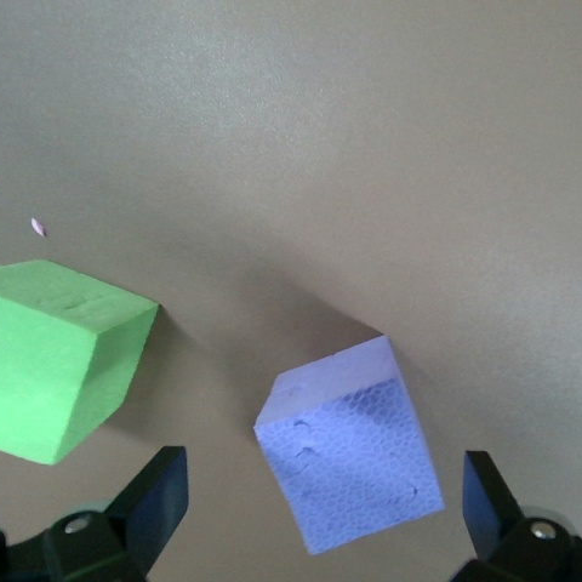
The purple block at pixel <336, 427> is approximately 58 millimetres in width.
